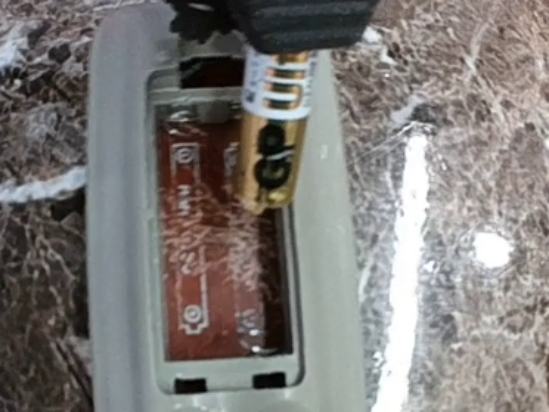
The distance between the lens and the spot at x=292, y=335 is 3 inches.
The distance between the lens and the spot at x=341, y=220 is 4 inches.
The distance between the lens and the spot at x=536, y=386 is 4 inches.
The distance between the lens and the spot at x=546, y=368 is 4 inches.
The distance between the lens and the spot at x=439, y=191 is 4 inches.
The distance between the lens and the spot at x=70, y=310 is 4 inches.
